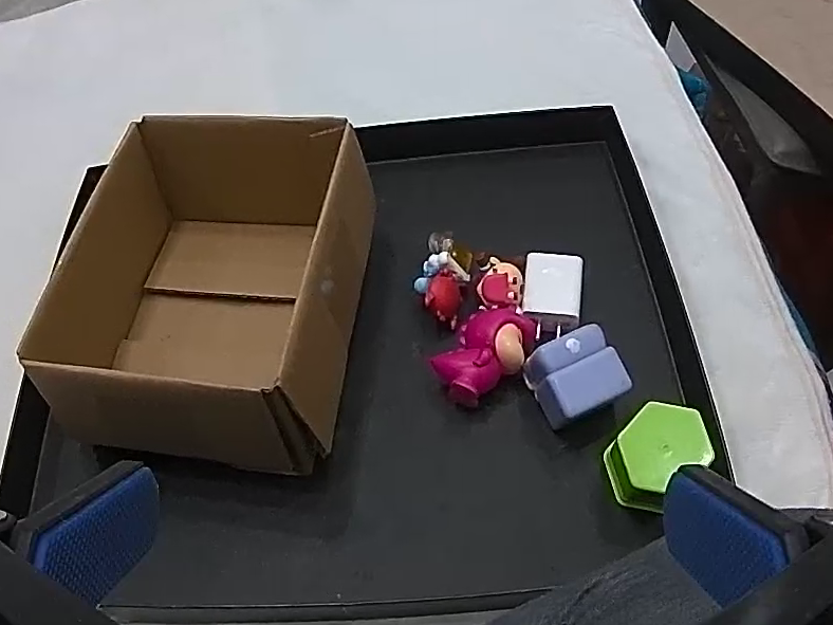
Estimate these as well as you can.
Query: Hey, quick question: would the pink figurine located at (x=494, y=342) be narrow enough for the gripper if the fingers open to 0.02 m?
Result: no
Query: Up or down in the image: which way must the black tray located at (x=436, y=504) move to reach the pink figurine located at (x=494, y=342)?
Result: up
Query: To get the black tray located at (x=436, y=504) to the white charger located at (x=553, y=275), which way does it have to go in the frame: down or up?
Result: up
Query: Please say which way the white charger located at (x=553, y=275) must be moved horizontally for it to be centred in this photo.
Result: left
